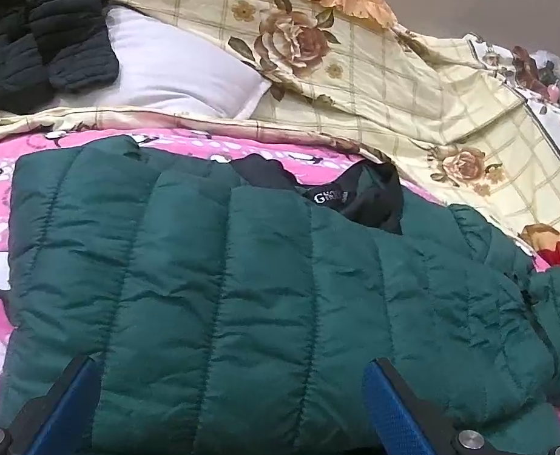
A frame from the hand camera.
(1) The white pillow at pixel <175, 70> from the floral cream quilt at pixel <417, 95>, distance? [m] Roughly is fine. Digits only.
Solution: 0.67
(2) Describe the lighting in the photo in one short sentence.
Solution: The scene is evenly and fairly brightly lit.
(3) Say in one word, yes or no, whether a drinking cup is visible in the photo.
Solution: No
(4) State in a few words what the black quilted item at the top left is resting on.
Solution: A white pillow
(5) Ranking the spot at <467, 319> and the spot at <270, 388> by distance from the camera, which comes out farther?
Solution: spot at <467, 319>
(6) Camera-to-black quilted garment at pixel <23, 29> range? [m] Roughly is fine. Digits only.
Solution: 0.50
